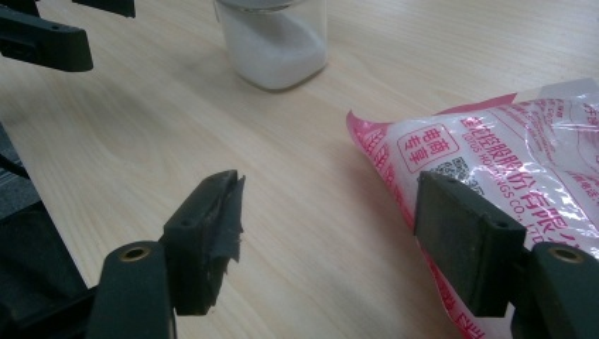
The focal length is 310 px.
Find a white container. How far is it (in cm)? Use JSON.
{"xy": [273, 28], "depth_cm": 21.6}
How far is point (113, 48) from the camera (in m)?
0.326
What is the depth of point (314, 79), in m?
0.257
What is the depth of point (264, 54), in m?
0.228
